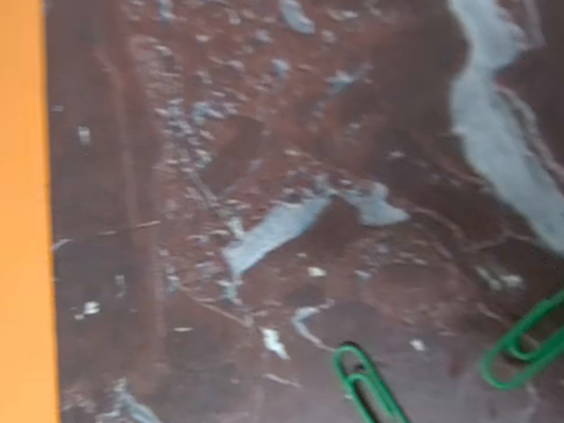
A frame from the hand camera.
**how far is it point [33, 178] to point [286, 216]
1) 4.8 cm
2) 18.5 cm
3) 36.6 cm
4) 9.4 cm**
4

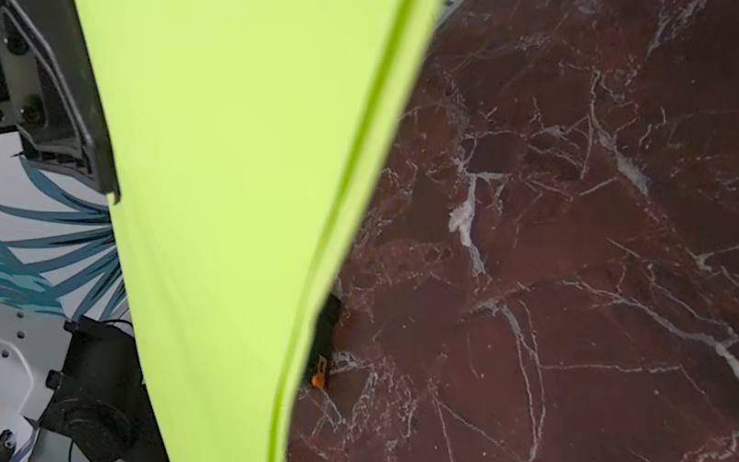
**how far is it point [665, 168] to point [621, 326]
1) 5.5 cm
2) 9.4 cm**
2

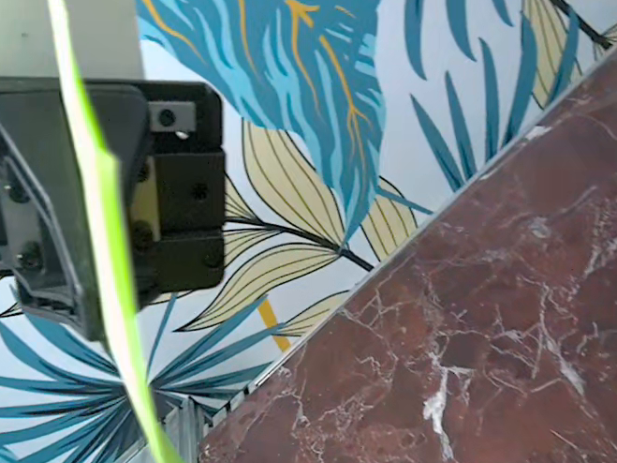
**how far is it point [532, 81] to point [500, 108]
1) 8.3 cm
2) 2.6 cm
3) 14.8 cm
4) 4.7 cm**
4

